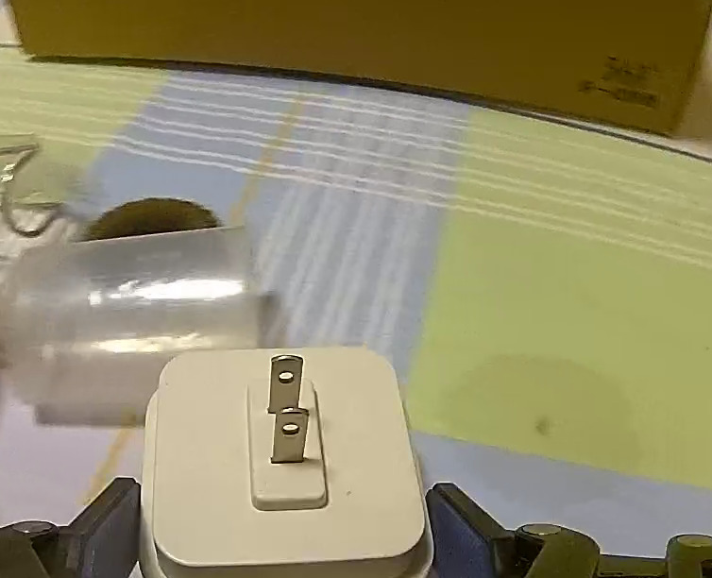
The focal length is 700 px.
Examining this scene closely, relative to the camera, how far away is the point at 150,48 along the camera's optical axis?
1.049ft

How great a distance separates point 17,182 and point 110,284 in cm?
5.6

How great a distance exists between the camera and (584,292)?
0.242 m

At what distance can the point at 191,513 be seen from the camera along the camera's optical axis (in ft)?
0.381

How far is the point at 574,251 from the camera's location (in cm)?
25.4

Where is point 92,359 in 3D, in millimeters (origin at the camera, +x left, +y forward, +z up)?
(72, 183, -19)

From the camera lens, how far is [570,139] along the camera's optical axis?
0.300 m

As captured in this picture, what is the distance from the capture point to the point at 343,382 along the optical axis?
0.141m

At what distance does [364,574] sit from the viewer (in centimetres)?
11.7

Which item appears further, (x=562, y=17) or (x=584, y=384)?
(x=562, y=17)

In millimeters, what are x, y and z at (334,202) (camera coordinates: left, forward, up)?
(8, 265, 32)

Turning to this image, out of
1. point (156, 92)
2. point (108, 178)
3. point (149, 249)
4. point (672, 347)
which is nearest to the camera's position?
point (149, 249)

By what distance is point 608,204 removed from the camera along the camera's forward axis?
27.4 centimetres

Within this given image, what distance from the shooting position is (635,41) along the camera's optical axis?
273mm

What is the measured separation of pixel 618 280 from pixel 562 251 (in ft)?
0.076

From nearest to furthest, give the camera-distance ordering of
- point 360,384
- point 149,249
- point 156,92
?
point 360,384 < point 149,249 < point 156,92

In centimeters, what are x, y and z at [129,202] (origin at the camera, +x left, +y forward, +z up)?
(8.7, 26.2, 3.4)

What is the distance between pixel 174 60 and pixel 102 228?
5.11 inches

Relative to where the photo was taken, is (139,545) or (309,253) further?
(309,253)

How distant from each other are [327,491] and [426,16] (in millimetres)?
226

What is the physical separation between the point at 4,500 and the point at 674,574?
0.173 m

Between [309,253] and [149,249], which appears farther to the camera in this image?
[309,253]

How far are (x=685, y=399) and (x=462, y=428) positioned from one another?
0.256ft
